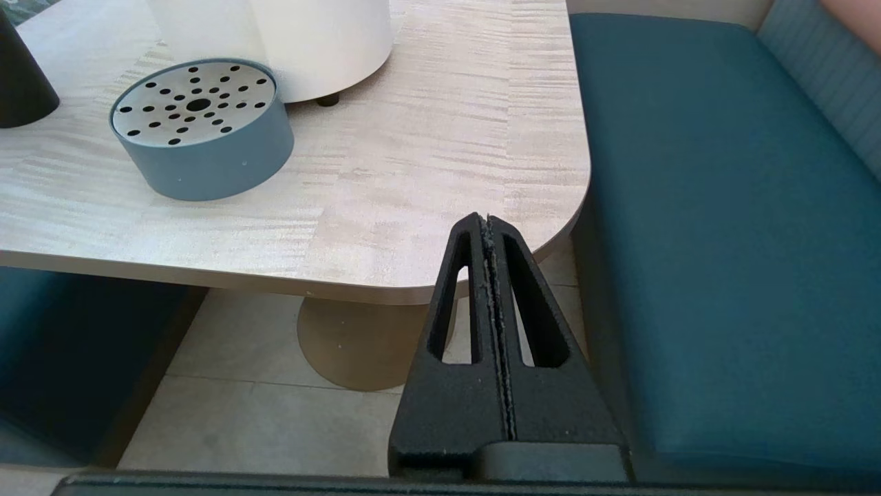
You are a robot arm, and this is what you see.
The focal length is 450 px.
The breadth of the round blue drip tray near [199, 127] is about 11.3 centimetres.
